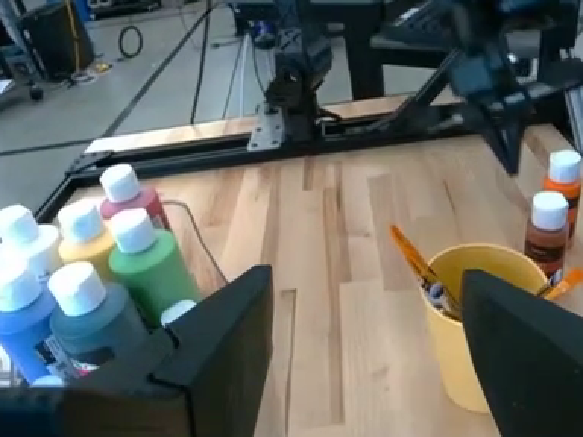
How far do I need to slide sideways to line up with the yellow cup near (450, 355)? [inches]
Right: 3.0 in
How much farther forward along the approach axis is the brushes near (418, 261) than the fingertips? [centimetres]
16.2 cm
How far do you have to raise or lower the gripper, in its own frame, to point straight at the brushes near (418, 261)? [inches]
Down: 3.0 in
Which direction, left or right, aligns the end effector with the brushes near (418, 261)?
Right
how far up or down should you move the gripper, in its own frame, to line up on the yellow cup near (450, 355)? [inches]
Down: 6.2 in
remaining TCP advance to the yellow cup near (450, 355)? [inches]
7.2 in
